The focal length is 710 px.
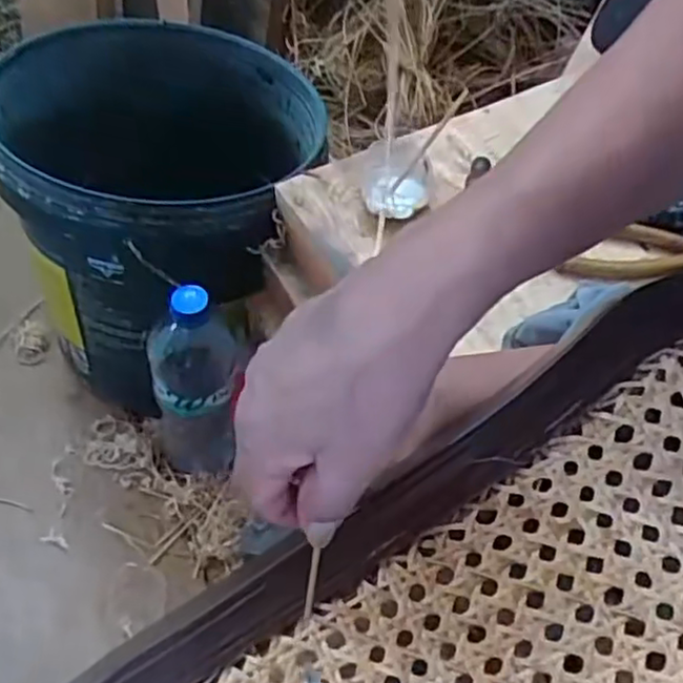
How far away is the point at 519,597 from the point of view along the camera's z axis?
0.310 metres

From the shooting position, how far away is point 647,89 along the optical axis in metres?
0.260

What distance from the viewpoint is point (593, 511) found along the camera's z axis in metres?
0.314

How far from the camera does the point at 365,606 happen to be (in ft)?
1.064

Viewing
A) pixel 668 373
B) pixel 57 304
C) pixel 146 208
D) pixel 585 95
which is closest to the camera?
pixel 585 95

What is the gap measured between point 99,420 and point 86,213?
0.315 meters

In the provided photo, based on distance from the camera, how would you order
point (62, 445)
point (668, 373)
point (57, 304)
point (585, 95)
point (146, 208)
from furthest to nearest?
point (62, 445)
point (57, 304)
point (146, 208)
point (668, 373)
point (585, 95)

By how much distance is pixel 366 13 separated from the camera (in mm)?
1078

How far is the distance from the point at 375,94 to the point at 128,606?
0.810 m

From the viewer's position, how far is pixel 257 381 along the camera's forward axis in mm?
267

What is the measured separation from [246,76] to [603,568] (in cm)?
63.6

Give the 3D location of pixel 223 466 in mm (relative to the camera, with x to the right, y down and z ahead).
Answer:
(-131, 138, 790)

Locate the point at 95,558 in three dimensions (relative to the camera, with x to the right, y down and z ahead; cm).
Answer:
(-24.9, 21.9, 71.9)

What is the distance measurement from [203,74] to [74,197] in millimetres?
260

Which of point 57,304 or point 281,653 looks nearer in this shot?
point 281,653

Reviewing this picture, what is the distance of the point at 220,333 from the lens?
0.695 meters

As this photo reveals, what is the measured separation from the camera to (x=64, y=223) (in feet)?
1.946

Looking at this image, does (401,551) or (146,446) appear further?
(146,446)

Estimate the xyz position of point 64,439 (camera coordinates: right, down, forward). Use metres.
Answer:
(-0.310, 0.110, 0.801)

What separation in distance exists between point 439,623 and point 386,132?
34.21 inches

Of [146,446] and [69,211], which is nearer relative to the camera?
[69,211]

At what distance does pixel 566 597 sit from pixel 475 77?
97.1 centimetres

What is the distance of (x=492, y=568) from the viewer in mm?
317
